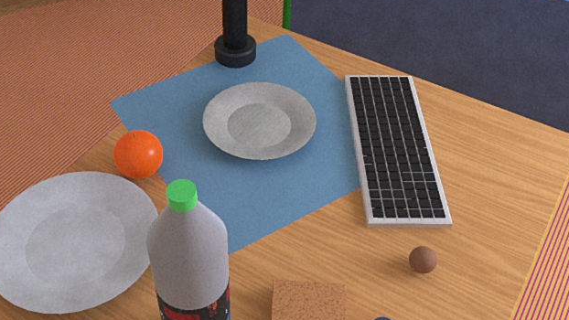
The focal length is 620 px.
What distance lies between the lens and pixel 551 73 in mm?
1348

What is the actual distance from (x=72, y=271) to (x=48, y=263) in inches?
1.57

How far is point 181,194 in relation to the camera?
0.605m

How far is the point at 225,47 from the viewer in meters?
1.224

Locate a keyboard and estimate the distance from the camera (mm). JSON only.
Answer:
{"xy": [394, 154], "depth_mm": 1067}

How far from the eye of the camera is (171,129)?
1109mm

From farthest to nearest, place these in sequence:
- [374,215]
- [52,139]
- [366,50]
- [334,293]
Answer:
[52,139] > [366,50] > [374,215] > [334,293]

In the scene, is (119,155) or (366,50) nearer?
(119,155)

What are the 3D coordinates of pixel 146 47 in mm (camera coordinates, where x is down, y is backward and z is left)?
(-428, -2316, 520)

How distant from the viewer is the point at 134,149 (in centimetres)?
97.3

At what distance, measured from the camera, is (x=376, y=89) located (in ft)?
3.883

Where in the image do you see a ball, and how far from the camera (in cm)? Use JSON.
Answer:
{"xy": [423, 260], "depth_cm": 89.9}

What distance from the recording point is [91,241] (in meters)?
0.929

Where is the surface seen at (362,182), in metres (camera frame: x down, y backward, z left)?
(0.037, -1.024, -0.127)

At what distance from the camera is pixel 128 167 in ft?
3.210

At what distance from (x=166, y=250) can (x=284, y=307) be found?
26.8 cm

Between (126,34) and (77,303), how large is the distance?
1.704 m

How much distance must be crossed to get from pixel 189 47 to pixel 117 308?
5.259 feet

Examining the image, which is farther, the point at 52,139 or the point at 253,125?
the point at 52,139
